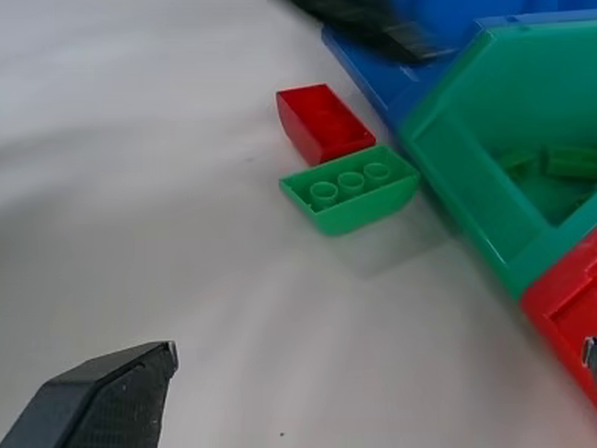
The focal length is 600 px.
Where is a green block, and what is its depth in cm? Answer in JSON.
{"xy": [365, 186], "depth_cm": 28.7}
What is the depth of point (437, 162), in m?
0.280
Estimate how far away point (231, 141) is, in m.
0.335
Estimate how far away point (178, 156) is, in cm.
32.2
